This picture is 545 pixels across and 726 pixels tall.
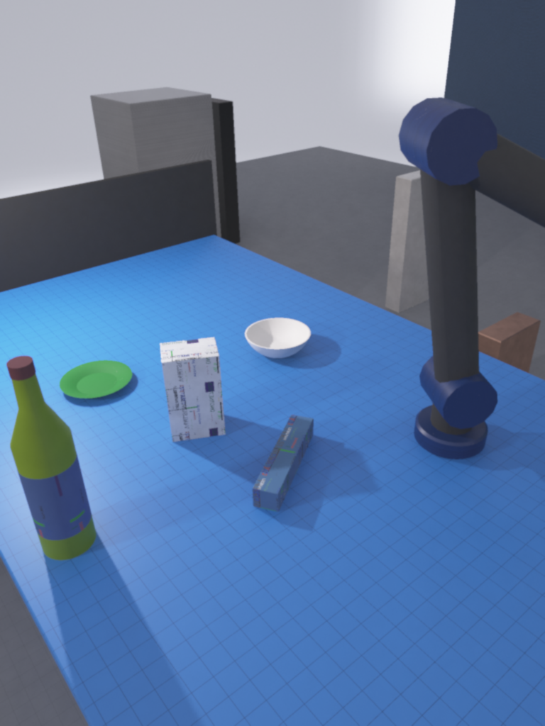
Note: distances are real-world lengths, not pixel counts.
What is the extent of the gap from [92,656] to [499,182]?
76.5 cm

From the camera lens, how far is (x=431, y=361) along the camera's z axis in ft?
3.304

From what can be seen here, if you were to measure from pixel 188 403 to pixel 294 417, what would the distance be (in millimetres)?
187

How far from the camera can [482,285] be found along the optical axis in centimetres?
346.4

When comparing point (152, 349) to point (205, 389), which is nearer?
point (205, 389)

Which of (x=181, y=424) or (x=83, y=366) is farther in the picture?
(x=83, y=366)

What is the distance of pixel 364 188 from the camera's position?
530.8 centimetres

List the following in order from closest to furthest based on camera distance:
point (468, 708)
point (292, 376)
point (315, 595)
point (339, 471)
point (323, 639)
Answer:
point (468, 708), point (323, 639), point (315, 595), point (339, 471), point (292, 376)

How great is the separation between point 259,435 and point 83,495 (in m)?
0.346

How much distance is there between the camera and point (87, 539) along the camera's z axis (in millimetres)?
845

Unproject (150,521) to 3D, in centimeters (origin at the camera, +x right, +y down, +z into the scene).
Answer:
(-18.2, 23.7, 89.5)

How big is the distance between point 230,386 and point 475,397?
482 millimetres

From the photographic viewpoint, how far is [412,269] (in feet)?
10.168

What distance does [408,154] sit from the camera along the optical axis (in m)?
0.801

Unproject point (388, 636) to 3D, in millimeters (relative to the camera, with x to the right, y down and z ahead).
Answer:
(141, 331, 725)

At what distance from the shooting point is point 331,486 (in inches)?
37.41

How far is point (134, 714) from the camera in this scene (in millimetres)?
652
